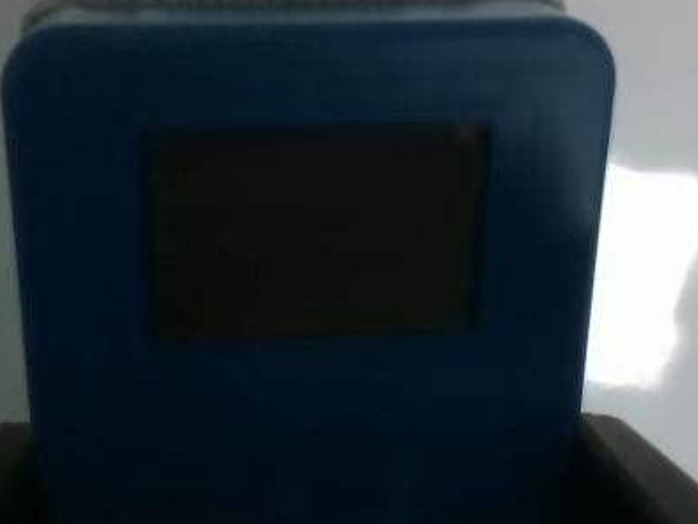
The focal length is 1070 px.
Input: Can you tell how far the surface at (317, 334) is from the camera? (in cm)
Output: 10.0 cm
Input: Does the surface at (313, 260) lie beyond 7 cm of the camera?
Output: Yes
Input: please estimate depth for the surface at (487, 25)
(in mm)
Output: 94 mm
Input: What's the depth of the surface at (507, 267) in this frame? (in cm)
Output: 10.1 cm
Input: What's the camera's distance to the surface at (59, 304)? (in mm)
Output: 96 mm
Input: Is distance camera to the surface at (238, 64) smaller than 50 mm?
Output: No
